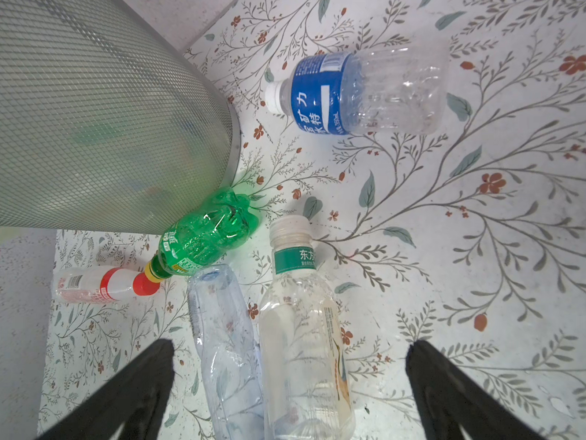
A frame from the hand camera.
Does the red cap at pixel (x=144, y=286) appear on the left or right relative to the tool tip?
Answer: Pretty sure it's left.
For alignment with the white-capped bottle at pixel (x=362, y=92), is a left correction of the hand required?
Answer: nope
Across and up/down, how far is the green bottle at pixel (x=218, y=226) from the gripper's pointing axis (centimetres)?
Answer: To center the green bottle at pixel (x=218, y=226) on the tool axis, the gripper moves 8.0 centimetres left and 3.7 centimetres down.
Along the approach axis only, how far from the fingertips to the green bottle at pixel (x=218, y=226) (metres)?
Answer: Around 0.164 metres to go.
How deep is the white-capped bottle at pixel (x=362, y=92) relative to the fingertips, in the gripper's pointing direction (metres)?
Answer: The white-capped bottle at pixel (x=362, y=92) is 0.145 metres ahead.
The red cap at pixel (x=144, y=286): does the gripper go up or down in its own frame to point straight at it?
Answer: In the gripper's frame, pointing straight at the red cap at pixel (x=144, y=286) requires the gripper to move down.
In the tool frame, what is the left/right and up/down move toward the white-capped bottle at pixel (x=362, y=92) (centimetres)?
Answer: To center the white-capped bottle at pixel (x=362, y=92) on the tool axis, the gripper moves 5.2 centimetres right and 8.3 centimetres up.
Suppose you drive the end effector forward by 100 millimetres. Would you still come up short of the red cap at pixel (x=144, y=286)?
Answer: yep
